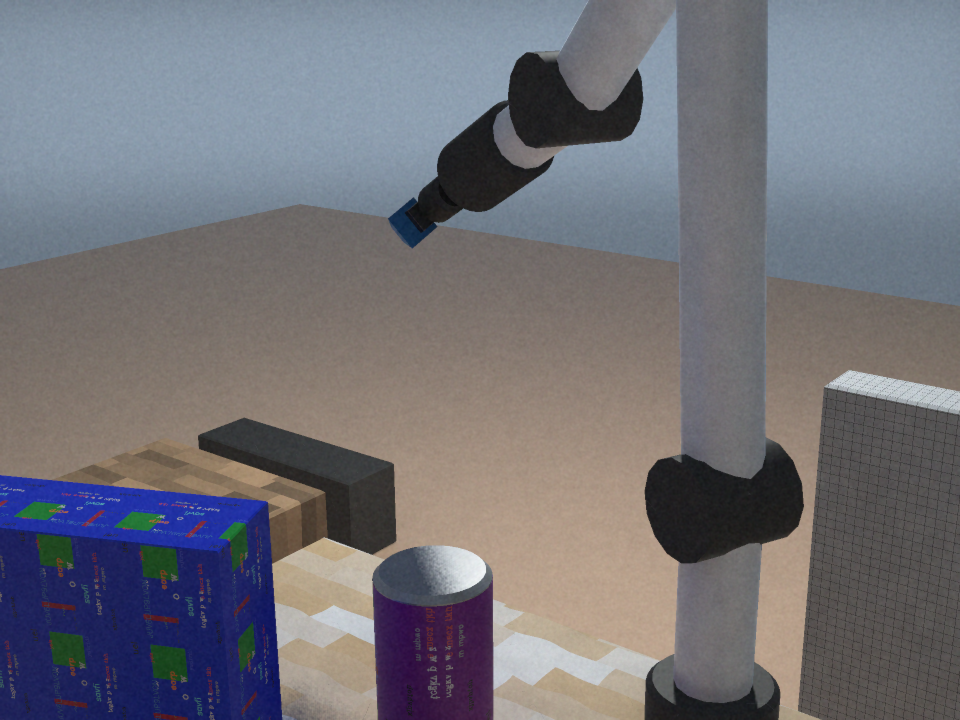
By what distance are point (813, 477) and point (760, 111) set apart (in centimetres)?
269.7

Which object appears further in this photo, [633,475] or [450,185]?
[633,475]

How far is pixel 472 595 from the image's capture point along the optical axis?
745mm

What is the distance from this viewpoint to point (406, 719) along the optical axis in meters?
0.764

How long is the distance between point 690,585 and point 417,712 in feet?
0.597

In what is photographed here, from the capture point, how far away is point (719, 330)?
2.292ft

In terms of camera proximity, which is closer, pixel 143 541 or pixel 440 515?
pixel 143 541

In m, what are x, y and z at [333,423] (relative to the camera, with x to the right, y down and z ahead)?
(-0.426, 0.184, 3.644)

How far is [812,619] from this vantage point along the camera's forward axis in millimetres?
1883

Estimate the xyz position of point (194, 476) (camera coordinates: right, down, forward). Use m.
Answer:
(-0.458, 0.187, 2.013)

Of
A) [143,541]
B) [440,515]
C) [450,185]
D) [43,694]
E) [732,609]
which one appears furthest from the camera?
[440,515]

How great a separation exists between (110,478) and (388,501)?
937 mm

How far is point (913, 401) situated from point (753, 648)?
1.035 metres

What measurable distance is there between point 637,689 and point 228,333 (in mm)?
3829

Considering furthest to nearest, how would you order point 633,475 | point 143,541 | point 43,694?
point 633,475 > point 43,694 > point 143,541

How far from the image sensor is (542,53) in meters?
0.825

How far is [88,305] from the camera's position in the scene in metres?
4.897

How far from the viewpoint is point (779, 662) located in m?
2.401

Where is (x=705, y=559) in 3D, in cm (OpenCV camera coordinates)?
(13.0, 11.5, 72.5)

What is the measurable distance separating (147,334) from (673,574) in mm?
2466

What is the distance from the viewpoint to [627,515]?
303.3cm

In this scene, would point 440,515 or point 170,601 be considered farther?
point 440,515

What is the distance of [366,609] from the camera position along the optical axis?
3.100ft
